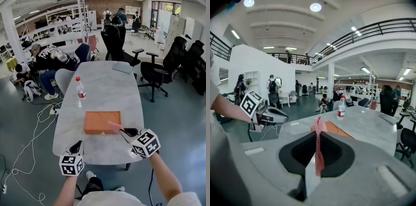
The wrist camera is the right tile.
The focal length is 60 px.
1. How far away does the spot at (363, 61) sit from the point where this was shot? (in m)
2.058 m
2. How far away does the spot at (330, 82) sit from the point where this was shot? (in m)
3.219 m
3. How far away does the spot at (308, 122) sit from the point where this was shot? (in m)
0.522 m
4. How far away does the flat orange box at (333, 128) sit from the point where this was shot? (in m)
0.324 m
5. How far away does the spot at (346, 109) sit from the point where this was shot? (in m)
0.751 m
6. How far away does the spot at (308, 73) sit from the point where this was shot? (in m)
5.002 m
